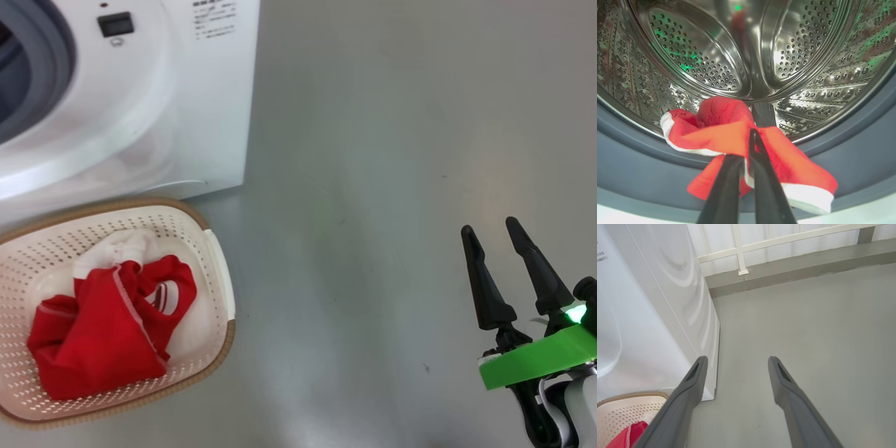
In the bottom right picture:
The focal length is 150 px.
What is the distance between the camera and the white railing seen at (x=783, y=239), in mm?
Approx. 970 mm
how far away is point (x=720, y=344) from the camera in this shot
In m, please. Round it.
Approx. 0.69 m
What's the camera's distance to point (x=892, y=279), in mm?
Approx. 805 mm
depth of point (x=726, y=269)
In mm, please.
Approx. 1072 mm
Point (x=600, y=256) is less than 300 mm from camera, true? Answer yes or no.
Yes
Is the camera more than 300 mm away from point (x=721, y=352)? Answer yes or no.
Yes
